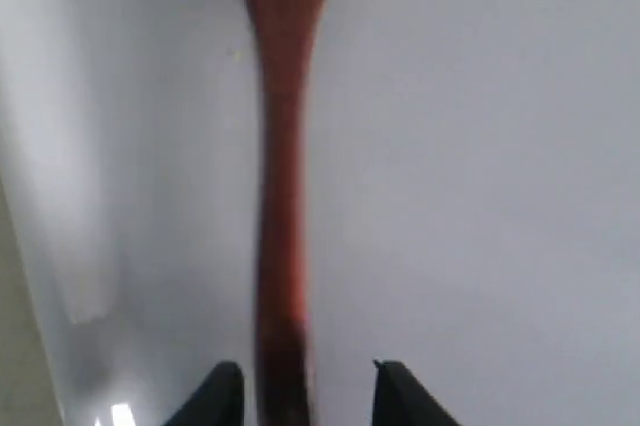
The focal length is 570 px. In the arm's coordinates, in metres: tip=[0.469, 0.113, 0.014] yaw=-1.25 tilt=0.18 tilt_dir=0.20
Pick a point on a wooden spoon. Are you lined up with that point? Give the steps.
Wooden spoon: pixel (284, 23)
Where the gripper would land: (310, 387)
Offset right in the picture ≈ -0.006 m
Offset up in the picture ≈ 0.079 m
Picture right, in the arm's axes = (cos(yaw), sin(yaw)) = (cos(-1.25), sin(-1.25)) = (0.315, -0.949)
Picture up, in the arm's axes = (-sin(yaw), cos(yaw)) = (0.949, 0.315)
Move = offset right * picture right + offset up * picture up = -0.006 * (0.315, -0.949) + 0.079 * (0.949, 0.315) = (0.073, 0.031) m
New position = tip + move = (0.469, 0.113) + (0.073, 0.031) = (0.542, 0.144) m
Length of the move = sqrt(0.073^2 + 0.031^2) = 0.079 m
Lined up (within 0.02 m)? 0.079 >= 0.02, so no
